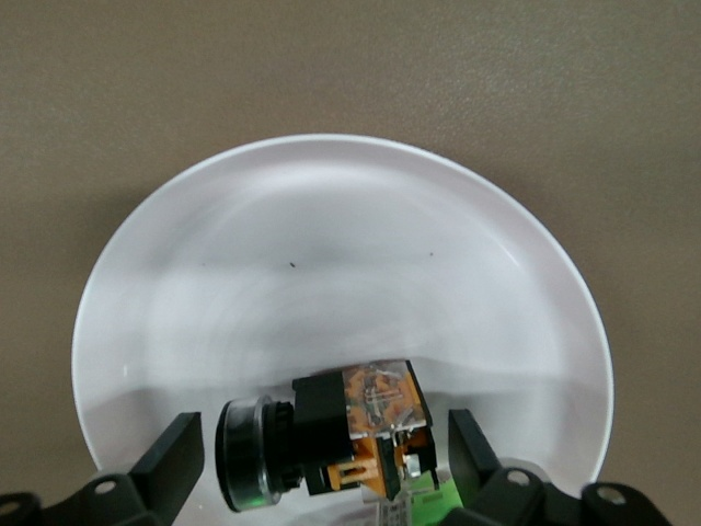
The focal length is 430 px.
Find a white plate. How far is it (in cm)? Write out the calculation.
Location: (422, 265)
Opposite edges: (72, 362), (589, 294)
Span in the image = sqrt((589 - 72)^2 + (362 - 294)^2) = 521 px
Real span: about 17.8 cm
Distance from the camera = focal length * real span / span in the image = 430 * 17.8 / 521 = 14.7 cm
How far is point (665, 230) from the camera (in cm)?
14.0
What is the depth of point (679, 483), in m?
0.163
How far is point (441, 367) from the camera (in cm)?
15.5
